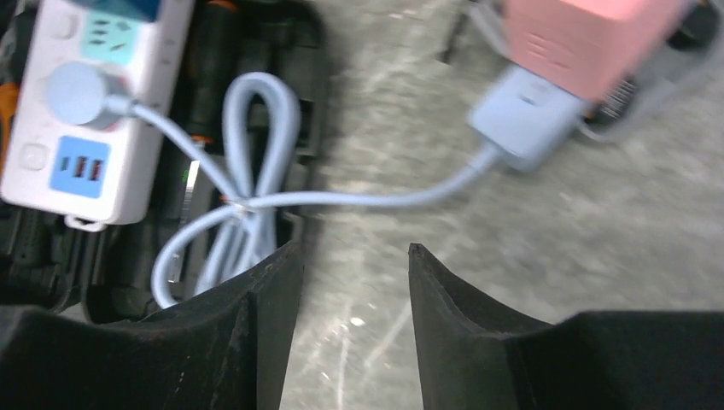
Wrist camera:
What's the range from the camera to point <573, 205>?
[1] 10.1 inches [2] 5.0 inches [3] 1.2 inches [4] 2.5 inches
[1]
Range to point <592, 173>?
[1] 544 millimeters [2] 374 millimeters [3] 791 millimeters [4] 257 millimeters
[4]
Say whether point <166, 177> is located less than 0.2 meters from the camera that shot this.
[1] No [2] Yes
[1]
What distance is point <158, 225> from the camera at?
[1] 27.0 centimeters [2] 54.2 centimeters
[1]
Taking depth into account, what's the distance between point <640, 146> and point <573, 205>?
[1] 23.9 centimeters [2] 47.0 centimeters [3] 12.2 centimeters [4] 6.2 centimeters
[4]
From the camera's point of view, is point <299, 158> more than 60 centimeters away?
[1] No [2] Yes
[1]
